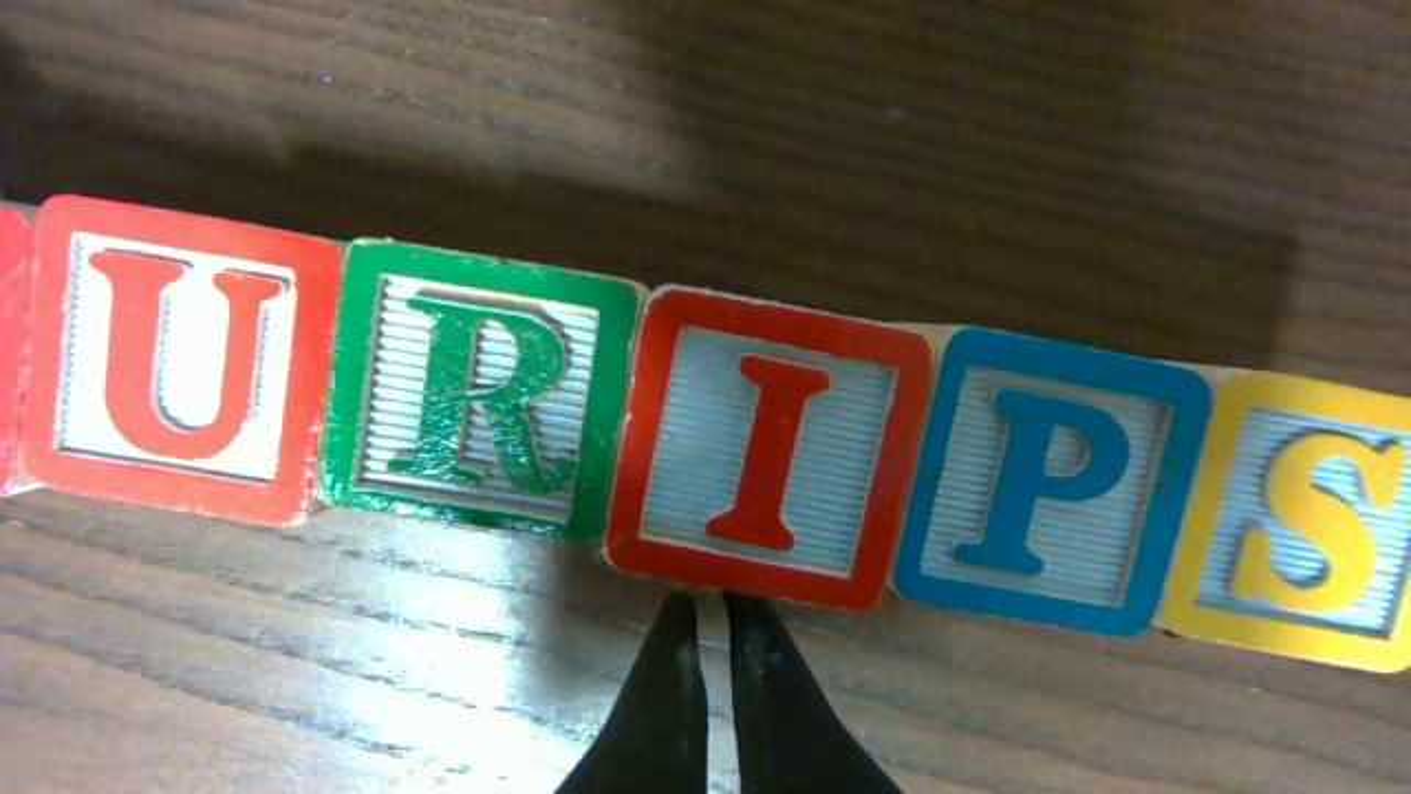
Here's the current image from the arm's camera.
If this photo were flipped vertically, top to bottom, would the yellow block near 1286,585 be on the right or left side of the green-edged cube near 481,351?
right

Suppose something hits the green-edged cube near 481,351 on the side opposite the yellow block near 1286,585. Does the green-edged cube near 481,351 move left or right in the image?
right

